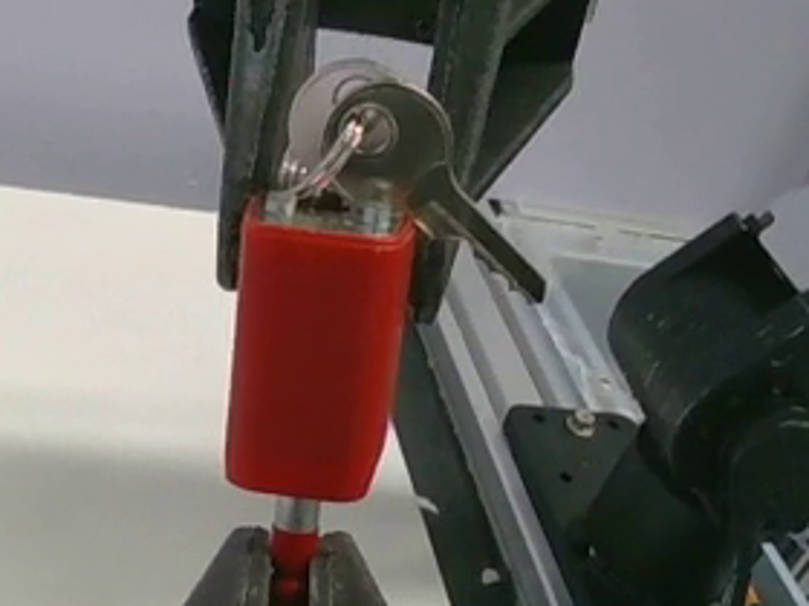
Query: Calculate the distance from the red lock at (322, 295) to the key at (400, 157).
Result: 0.019 metres
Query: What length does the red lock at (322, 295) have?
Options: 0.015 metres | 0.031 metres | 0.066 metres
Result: 0.031 metres
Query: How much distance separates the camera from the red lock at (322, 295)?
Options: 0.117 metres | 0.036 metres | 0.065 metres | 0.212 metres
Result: 0.117 metres
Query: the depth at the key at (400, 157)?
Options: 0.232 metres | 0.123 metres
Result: 0.123 metres
